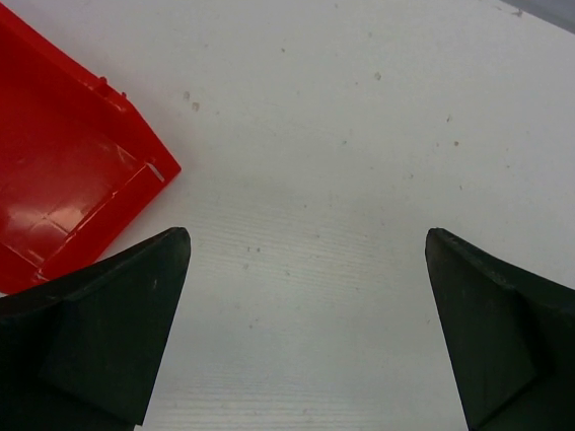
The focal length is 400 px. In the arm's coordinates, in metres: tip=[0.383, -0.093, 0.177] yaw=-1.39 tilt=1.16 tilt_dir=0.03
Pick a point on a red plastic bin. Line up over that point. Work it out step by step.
Red plastic bin: at (81, 162)
Going straight down, the gripper lands at: (236, 285)
Offset right in the image: about -0.119 m
Offset up in the image: about 0.085 m
Image right, in the arm's axes = (cos(yaw), sin(yaw)) = (cos(-1.39), sin(-1.39)) = (0.180, -0.984)
Image up, in the arm's axes = (-sin(yaw), cos(yaw)) = (0.984, 0.180)
Move = offset right * image right + offset up * image up = -0.119 * (0.180, -0.984) + 0.085 * (0.984, 0.180) = (0.062, 0.132) m
Goal = tip + move = (0.383, -0.093) + (0.062, 0.132) = (0.445, 0.039) m
Distance to move = sqrt(0.062^2 + 0.132^2) = 0.146 m
Lined up already (within 0.02 m)? 0.146 >= 0.02, so no
